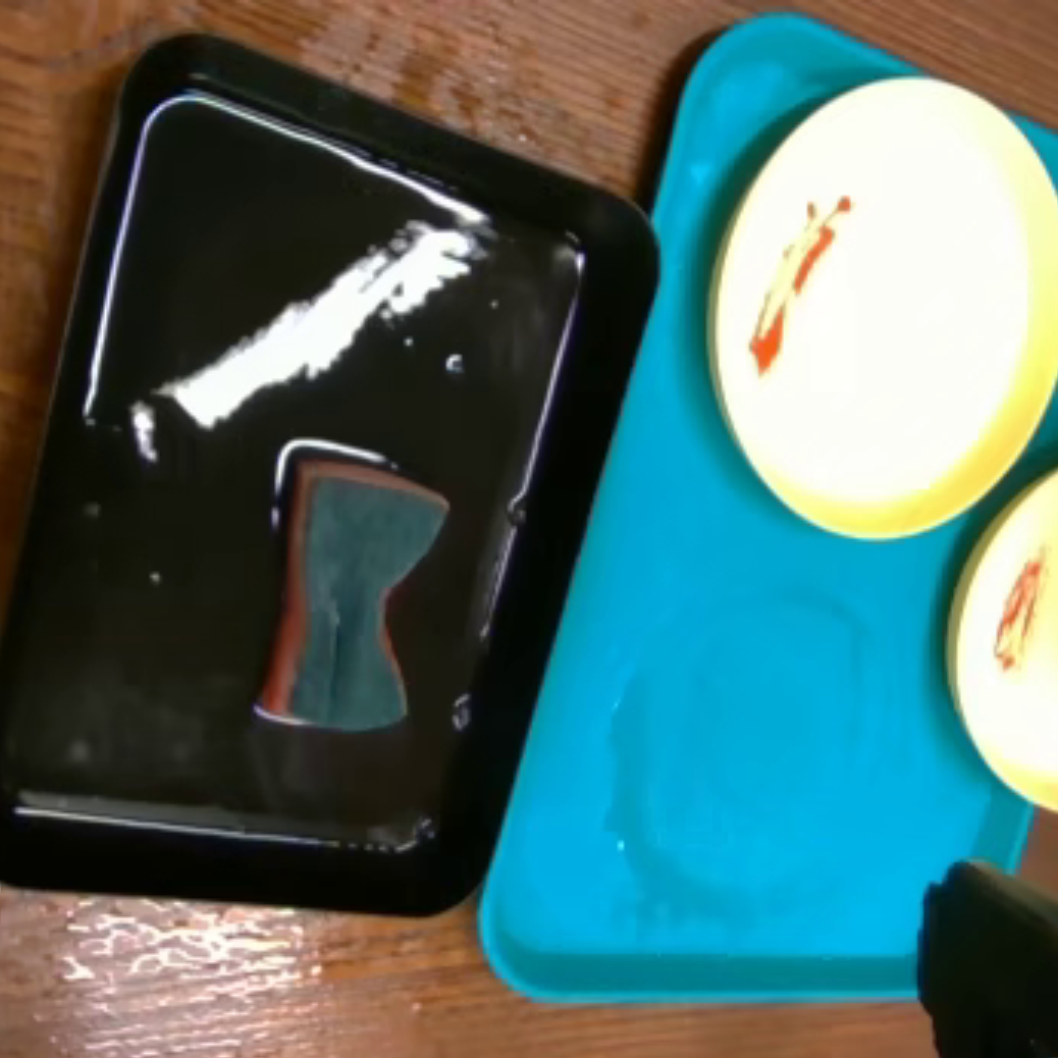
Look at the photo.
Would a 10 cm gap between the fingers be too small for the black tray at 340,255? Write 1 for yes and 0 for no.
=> 1
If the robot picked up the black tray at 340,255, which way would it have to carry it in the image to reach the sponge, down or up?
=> Down
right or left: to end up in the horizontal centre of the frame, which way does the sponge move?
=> Right
